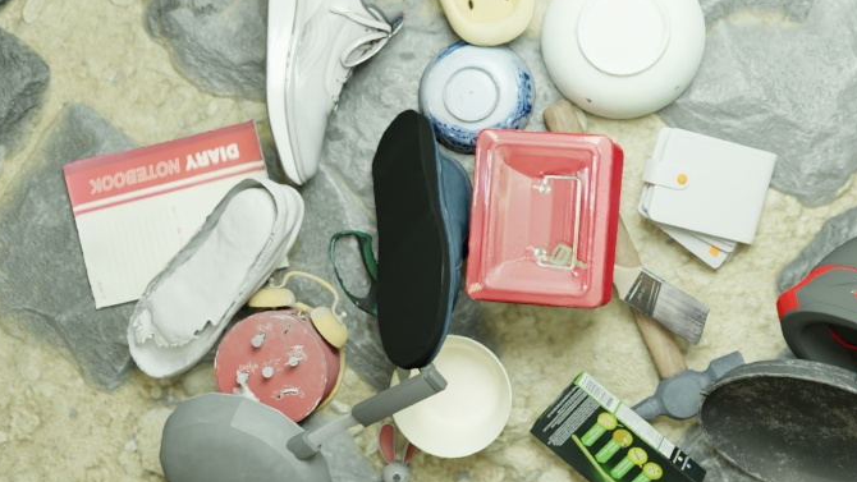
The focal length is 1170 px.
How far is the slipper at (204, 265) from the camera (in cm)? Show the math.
Edge pixels: (295, 188), (140, 370)
Physical size across the view ≈ 23.0 cm
Size in pixels = √((295 - 140)² + (370 - 188)²) = 239 px
Depth = focal length · physical size / size in pixels = 1170 · 23.0 / 239 = 112.6 cm
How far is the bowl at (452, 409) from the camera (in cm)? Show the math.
Edge pixels: (492, 351), (423, 452)
Physical size across the view ≈ 11.7 cm
Size in pixels = √((492 - 423)² + (452 - 351)²) = 122 px
Depth = focal length · physical size / size in pixels = 1170 · 11.7 / 122 = 112.2 cm
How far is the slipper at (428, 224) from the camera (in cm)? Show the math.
Edge pixels: (420, 113), (420, 369)
Physical size across the view ≈ 23.3 cm
Size in pixels = 369 - 113 = 256 px
Depth = focal length · physical size / size in pixels = 1170 · 23.3 / 256 = 106.5 cm
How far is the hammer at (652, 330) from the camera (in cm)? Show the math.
Edge pixels: (546, 107), (725, 374)
Physical size across the view ≈ 30.4 cm
Size in pixels = √((725 - 546)² + (374 - 107)²) = 321 px
Depth = focal length · physical size / size in pixels = 1170 · 30.4 / 321 = 110.8 cm
